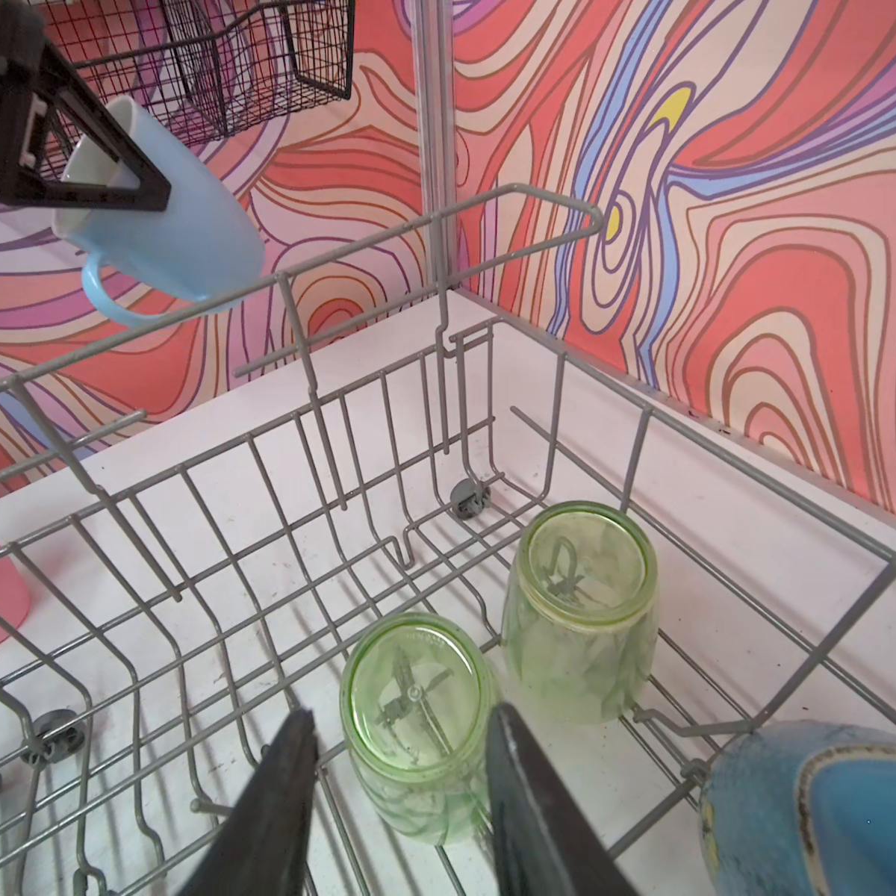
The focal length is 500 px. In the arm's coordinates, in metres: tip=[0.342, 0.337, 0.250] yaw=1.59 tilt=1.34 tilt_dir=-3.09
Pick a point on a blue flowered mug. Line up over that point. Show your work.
Blue flowered mug: at (868, 814)
Going straight down, the gripper lands: below the picture
Error right in the picture ~ 0.115 m
Error up in the picture ~ 0.000 m
Picture right, in the arm's axes = (cos(yaw), sin(yaw)) = (cos(1.59), sin(1.59)) = (-0.019, 1.000)
Picture up, in the arm's axes = (-sin(yaw), cos(yaw)) = (-1.000, -0.019)
Move = error right * picture right + error up * picture up = 0.115 * (-0.019, 1.000) + 0.000 * (-1.000, -0.019) = (-0.002, 0.115) m
Target = tip + move = (0.342, 0.337) + (-0.002, 0.115) = (0.340, 0.452) m
Length of the move = sqrt((-0.002)**2 + 0.115**2) = 0.115 m
Lined up already (within 0.02 m)? 0.115 >= 0.02, so no
